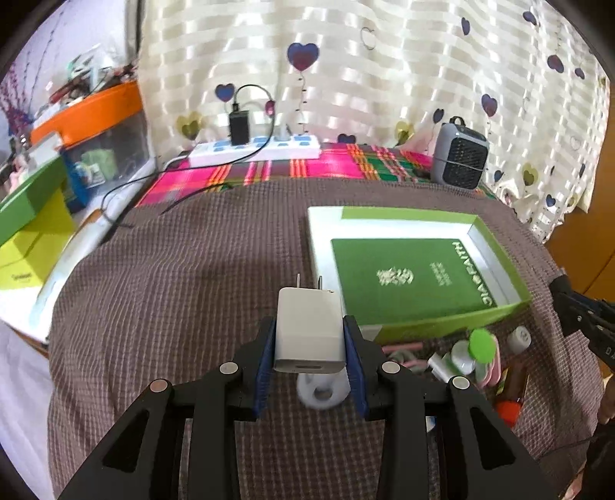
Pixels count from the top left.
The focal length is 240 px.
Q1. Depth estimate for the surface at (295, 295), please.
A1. Approximately 11.4 cm.

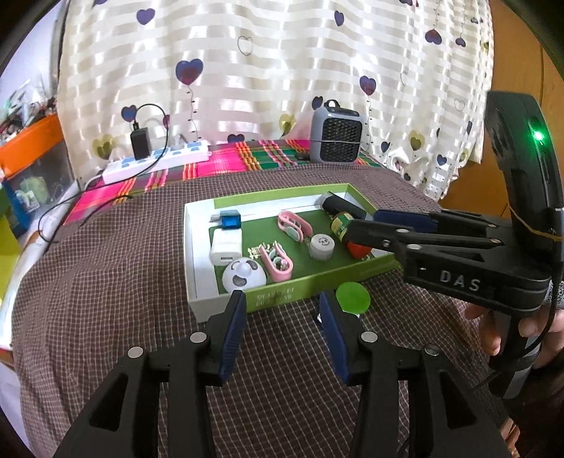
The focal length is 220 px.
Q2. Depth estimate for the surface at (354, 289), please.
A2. Approximately 18.4 cm.

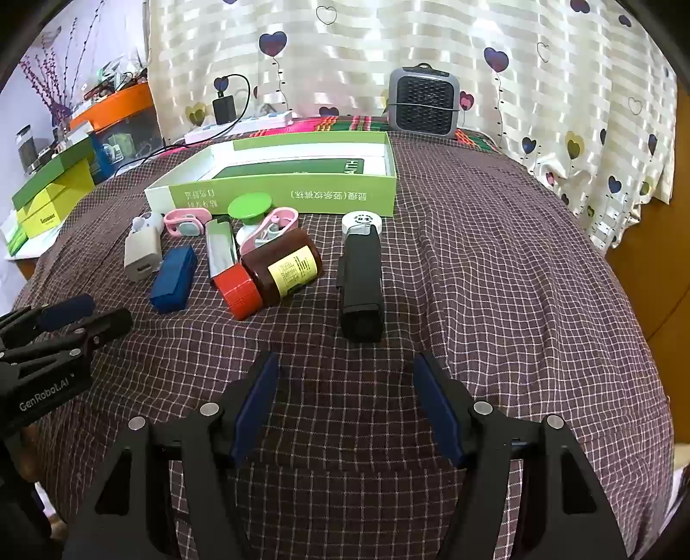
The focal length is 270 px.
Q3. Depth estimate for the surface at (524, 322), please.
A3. Approximately 13.1 cm.

